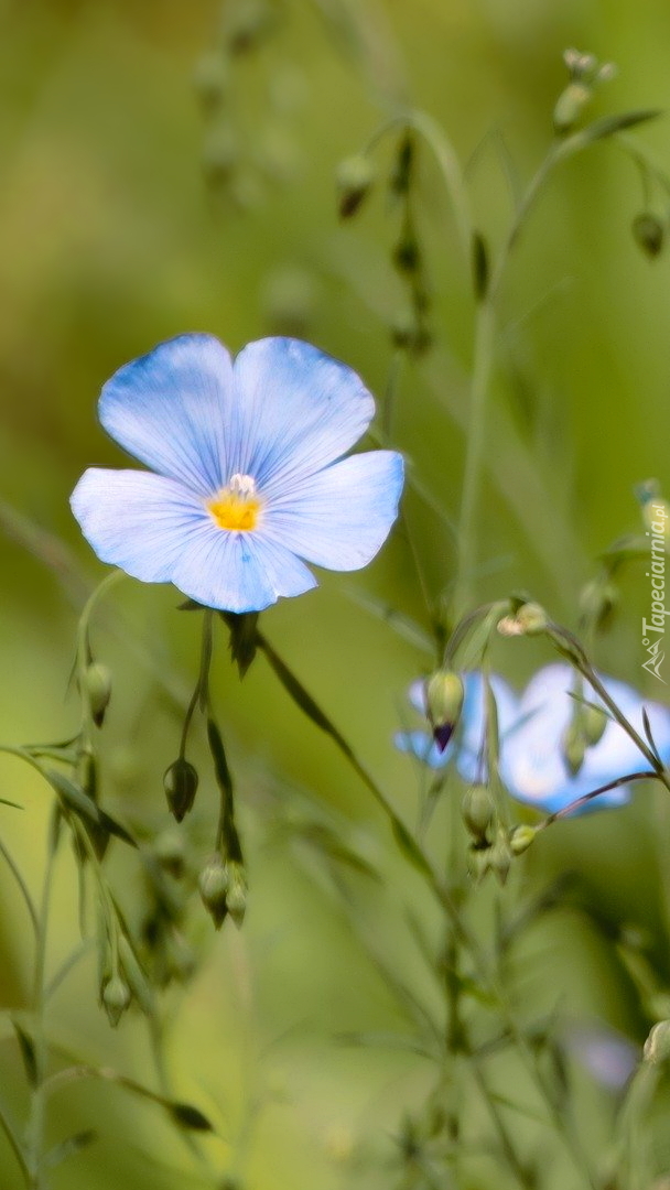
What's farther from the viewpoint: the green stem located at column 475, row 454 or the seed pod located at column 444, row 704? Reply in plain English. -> The green stem sits farther back.
